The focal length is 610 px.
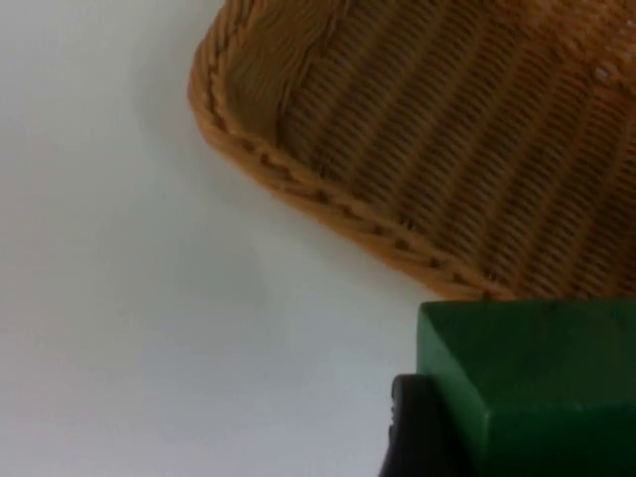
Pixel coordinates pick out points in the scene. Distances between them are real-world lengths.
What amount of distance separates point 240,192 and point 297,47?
0.073 m

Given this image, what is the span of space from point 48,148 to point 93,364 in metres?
0.100

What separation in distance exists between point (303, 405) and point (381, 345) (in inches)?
1.84

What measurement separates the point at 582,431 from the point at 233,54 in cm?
19.6

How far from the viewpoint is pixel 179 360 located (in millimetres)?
272

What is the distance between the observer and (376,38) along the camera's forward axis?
31.4 cm

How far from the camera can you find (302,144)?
0.960 feet

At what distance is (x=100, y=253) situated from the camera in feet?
0.900

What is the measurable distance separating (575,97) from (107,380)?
10.85 inches

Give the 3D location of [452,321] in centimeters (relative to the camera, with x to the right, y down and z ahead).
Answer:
(2.5, 1.4, 11.6)

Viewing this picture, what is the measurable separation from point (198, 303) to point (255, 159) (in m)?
0.083

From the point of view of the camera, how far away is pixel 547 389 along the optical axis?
88 mm

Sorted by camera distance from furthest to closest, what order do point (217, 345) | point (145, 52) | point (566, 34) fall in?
point (566, 34), point (145, 52), point (217, 345)

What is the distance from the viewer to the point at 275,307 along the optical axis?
28.5cm

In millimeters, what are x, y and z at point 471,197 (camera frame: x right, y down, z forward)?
(75, -26, 307)

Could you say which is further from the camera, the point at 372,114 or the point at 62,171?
the point at 372,114

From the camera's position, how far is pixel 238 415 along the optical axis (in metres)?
0.272

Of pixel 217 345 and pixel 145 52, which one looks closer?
pixel 217 345

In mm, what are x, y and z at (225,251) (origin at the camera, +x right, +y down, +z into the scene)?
(-45, 1, 286)

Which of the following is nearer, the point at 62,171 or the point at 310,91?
the point at 62,171

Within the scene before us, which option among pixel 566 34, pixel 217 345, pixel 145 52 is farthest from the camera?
pixel 566 34

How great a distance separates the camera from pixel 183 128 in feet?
0.964

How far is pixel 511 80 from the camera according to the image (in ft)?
1.067
